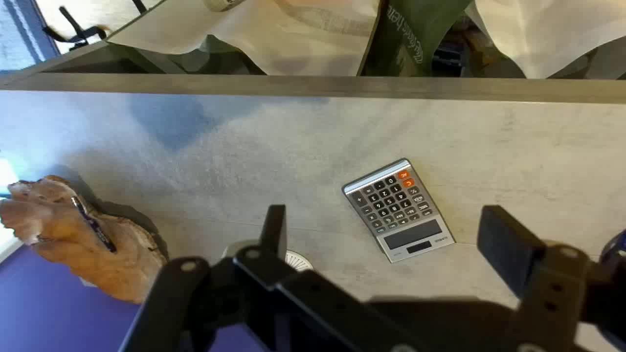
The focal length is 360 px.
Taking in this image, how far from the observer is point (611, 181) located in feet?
1.423

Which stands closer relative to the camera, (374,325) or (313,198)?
(374,325)

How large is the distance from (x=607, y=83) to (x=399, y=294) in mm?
418

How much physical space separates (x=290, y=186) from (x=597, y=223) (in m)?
0.413

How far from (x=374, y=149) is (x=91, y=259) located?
0.575 m

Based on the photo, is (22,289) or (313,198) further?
(22,289)

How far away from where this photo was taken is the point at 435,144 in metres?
0.450

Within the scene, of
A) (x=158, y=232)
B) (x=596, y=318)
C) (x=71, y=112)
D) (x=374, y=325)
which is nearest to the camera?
(x=374, y=325)

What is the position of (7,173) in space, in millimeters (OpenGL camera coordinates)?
(-553, 9, -645)

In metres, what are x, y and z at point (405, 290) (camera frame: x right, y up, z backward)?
(0.153, -0.192, -0.612)

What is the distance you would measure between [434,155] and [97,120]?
1.573 ft

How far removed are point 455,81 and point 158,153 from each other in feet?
1.404

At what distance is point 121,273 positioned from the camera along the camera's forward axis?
69.5 centimetres

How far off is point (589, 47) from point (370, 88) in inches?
9.52

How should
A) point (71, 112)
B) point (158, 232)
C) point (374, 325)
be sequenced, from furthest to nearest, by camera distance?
point (158, 232) → point (71, 112) → point (374, 325)

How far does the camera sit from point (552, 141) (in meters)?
0.420

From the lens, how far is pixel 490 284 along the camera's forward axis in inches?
22.33

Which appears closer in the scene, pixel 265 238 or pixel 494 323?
pixel 494 323

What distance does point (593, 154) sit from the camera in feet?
1.376

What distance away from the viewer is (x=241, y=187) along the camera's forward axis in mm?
548

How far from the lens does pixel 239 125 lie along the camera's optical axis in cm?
48.8

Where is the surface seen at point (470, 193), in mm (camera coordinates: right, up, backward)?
(207, -21, -481)

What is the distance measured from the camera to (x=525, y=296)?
88 mm
